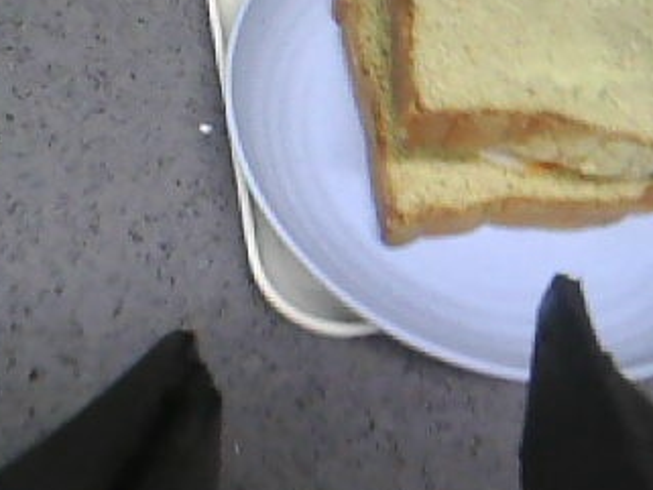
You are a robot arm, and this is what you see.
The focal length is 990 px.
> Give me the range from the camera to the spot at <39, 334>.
Somewhere near 33.8 cm.
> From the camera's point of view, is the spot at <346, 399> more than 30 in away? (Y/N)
N
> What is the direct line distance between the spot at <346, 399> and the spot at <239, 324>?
The distance is about 4.5 cm.
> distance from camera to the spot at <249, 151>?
It's about 34.4 cm away.
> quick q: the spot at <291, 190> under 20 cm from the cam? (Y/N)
N
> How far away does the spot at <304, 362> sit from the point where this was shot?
Looks like 35.0 cm.
